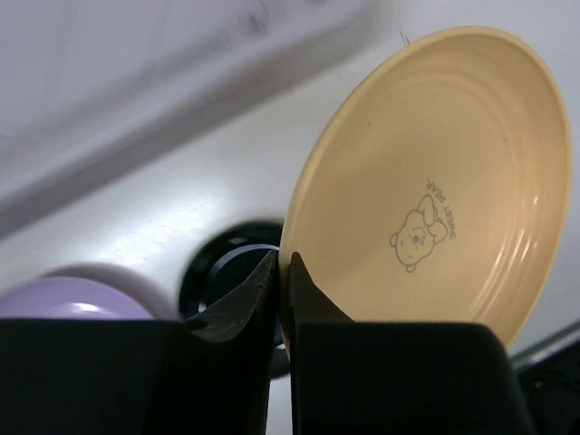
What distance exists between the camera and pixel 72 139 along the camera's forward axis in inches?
12.63

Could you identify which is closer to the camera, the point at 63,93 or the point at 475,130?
the point at 475,130

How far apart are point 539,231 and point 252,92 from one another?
0.254 m

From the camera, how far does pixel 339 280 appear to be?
0.539 ft

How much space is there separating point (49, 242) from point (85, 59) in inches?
6.74

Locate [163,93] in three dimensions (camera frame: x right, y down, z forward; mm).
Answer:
(-123, -111, 324)

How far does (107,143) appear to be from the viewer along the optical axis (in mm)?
324

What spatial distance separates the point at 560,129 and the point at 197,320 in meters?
0.231

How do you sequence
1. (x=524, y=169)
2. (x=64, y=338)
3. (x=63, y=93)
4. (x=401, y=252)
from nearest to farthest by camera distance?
(x=64, y=338) < (x=401, y=252) < (x=524, y=169) < (x=63, y=93)

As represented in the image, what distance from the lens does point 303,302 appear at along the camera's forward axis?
9.2 centimetres

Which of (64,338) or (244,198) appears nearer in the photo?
(64,338)

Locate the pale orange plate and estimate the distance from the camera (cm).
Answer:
(426, 181), 17.7 cm

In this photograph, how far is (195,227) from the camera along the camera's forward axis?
337mm

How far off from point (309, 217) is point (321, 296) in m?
0.057

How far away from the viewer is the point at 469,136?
7.33 inches

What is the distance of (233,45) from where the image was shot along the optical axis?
0.324 m

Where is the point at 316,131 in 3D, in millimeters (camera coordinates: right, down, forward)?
(18, -79, 339)

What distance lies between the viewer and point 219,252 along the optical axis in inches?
12.94
